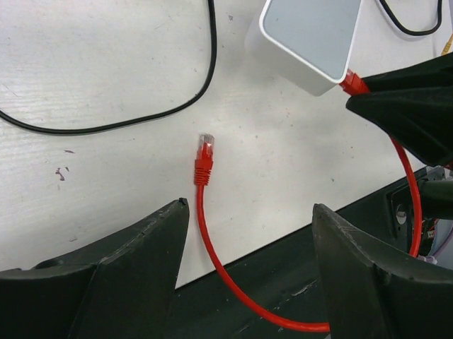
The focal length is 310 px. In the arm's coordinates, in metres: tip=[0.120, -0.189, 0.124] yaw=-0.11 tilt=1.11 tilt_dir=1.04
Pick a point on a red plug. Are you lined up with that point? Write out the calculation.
Red plug: at (204, 162)
Where the gripper would land, going straight down: (158, 202)
Error right in the image ≈ 0.035 m
Error up in the image ≈ 0.034 m
Image right, in the arm's axes = (cos(yaw), sin(yaw)) = (cos(-0.11), sin(-0.11)) = (0.994, -0.110)
Image up, in the arm's axes = (-sin(yaw), cos(yaw)) = (0.110, 0.994)
Move = error right × image right + error up × image up = 0.035 × (0.994, -0.110) + 0.034 × (0.110, 0.994) = (0.039, 0.030) m
Goal = tip + move = (0.120, -0.189) + (0.039, 0.030) = (0.159, -0.159) m
Length of the move = √(0.039² + 0.030²) = 0.049 m
Lined up (within 0.02 m)? 0.049 ≥ 0.02, so no
